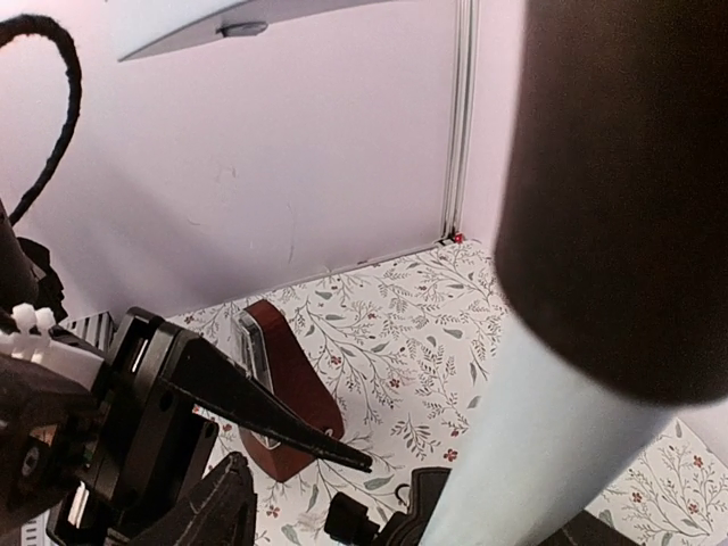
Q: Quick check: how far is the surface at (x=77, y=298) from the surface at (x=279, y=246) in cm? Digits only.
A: 40.1
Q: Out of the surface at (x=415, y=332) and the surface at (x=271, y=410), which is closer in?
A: surface at (x=271, y=410)
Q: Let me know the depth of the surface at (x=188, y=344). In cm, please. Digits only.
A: 12.0
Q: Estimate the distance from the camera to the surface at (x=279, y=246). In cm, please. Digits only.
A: 70.8
